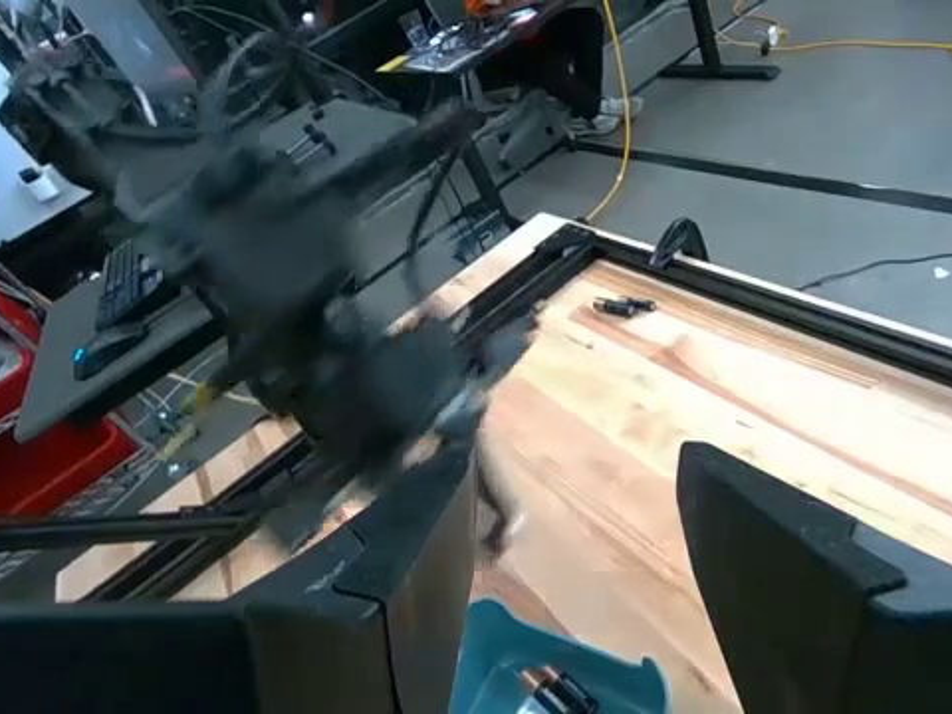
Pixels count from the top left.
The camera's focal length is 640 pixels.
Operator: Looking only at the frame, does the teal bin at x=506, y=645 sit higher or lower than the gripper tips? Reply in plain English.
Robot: The teal bin at x=506, y=645 is lower in the frame.
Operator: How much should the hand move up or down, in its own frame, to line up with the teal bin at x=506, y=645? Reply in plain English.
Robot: Around 29.1 cm down, I think.
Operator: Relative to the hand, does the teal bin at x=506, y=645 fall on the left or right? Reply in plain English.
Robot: For the teal bin at x=506, y=645, it's left.
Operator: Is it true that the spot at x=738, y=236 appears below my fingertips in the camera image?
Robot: No.
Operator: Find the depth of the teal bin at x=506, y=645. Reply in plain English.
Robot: Around 44.9 cm.
